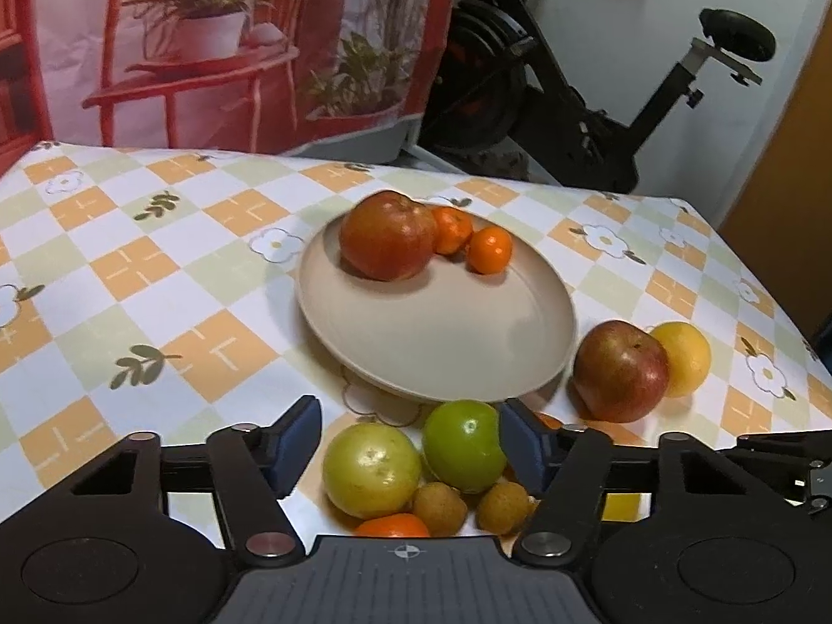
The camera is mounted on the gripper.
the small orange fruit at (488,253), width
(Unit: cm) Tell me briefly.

Maybe 3.4 centimetres.

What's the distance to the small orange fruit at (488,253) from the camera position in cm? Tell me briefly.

Roughly 35.9 centimetres.

